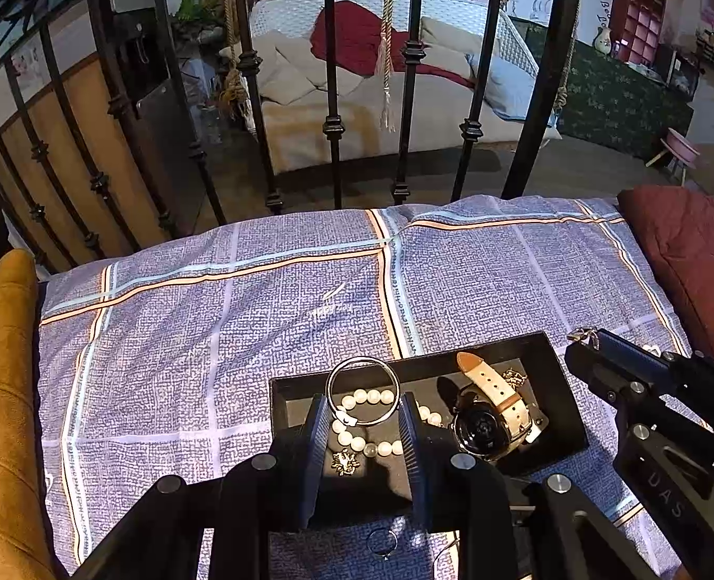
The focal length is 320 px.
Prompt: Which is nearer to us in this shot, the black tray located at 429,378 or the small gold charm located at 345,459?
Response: the small gold charm

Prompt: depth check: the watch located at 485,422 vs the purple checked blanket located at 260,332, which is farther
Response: the purple checked blanket

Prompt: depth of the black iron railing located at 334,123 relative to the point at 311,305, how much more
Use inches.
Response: 7.3 in

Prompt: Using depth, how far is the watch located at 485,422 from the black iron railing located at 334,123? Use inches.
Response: 17.6 in

